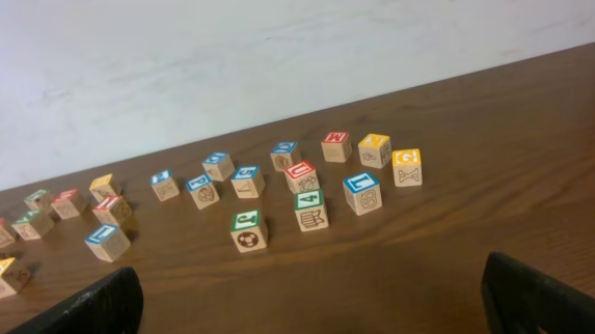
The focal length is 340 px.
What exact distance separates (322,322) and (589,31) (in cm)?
67.4

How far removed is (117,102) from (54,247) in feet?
0.858

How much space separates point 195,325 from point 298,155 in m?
0.245

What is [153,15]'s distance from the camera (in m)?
0.522

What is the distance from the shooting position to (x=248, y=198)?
0.432m

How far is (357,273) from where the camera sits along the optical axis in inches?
11.57

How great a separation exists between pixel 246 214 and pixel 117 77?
15.06 inches

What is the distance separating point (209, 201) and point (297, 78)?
0.890 ft

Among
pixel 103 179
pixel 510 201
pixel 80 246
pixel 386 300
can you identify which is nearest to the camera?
pixel 386 300

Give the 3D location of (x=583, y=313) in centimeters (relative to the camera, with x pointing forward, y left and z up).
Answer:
(6.1, -5.3, -2.7)

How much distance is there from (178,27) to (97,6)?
0.120 m

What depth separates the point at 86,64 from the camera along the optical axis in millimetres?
555

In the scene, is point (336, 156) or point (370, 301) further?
point (336, 156)

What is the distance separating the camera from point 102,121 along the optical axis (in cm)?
60.6

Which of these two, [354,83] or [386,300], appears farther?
[354,83]

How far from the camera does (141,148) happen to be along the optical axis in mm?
637

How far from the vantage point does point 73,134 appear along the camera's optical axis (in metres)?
0.616

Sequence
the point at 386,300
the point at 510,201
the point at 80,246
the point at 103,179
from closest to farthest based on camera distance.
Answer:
the point at 386,300, the point at 510,201, the point at 80,246, the point at 103,179

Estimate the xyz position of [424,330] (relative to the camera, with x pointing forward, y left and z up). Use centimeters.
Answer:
(23.8, -9.1, -11.7)

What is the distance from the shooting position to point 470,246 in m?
0.288

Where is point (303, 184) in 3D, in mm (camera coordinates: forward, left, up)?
(395, -8, -20)

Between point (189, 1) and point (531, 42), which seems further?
point (531, 42)

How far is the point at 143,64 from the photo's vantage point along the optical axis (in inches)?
22.02
